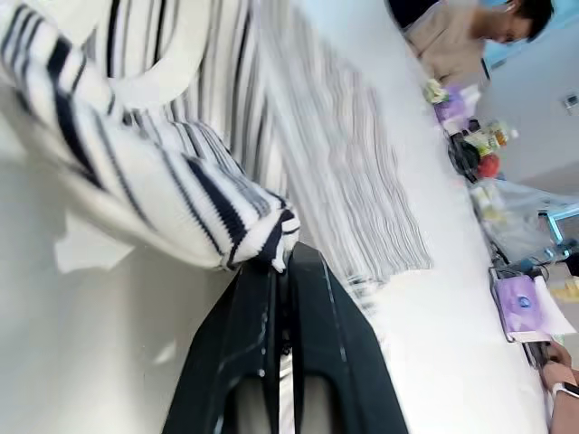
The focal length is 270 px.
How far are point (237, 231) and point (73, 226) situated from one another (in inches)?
2.65

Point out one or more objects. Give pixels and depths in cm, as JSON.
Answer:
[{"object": "T-shirt", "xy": [173, 203], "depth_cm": 6.6}]

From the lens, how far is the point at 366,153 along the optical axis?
296 millimetres

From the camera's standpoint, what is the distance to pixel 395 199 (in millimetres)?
313

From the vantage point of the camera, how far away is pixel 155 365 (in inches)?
3.93

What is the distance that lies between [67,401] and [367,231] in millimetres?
211

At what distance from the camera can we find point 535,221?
75.6 centimetres

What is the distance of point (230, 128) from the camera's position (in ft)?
0.482

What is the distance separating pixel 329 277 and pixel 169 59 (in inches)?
5.14

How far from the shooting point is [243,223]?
69 millimetres

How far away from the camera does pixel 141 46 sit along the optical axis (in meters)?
0.124

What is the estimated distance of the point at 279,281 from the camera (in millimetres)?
71

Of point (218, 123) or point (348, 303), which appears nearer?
point (348, 303)

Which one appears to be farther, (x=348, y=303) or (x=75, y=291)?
(x=75, y=291)

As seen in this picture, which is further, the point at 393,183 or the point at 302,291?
the point at 393,183

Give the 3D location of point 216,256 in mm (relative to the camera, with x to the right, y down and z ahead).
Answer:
(-19, 6, 71)

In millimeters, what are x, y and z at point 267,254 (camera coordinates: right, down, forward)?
(-5, 6, 72)

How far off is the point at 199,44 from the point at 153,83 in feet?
0.113
